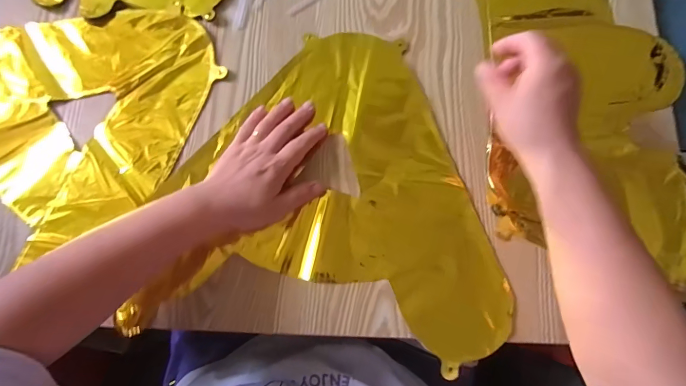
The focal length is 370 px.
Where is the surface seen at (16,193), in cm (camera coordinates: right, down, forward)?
(-35.9, 0.1, 39.4)

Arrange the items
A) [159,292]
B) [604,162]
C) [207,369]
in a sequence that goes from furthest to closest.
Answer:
[207,369], [604,162], [159,292]

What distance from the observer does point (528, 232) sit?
1.290 ft

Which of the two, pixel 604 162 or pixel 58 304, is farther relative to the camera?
pixel 604 162

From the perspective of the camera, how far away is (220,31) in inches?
17.51

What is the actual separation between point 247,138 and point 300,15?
0.577ft

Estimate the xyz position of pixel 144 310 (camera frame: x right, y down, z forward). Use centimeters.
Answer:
(-20.3, 12.0, 37.0)

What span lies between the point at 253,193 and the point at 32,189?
0.257 metres

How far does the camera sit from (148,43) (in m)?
0.439

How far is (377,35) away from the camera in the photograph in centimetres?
44.7

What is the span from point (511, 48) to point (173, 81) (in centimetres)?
36.3

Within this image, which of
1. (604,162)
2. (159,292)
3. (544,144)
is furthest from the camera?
(604,162)

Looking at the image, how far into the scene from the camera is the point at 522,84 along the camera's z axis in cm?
33.7

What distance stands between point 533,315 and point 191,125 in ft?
1.359

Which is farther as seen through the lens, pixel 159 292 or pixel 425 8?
pixel 425 8

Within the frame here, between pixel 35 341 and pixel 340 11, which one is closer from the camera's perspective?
pixel 35 341

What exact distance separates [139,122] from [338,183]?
0.238 meters

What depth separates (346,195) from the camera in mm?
400

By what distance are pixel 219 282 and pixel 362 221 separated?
0.161 metres

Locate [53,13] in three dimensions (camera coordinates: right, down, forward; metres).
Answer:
(-0.358, -0.221, 0.448)

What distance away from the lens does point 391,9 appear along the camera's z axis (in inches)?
17.93

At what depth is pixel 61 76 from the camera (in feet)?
1.386

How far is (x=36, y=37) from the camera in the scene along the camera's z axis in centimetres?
43.5
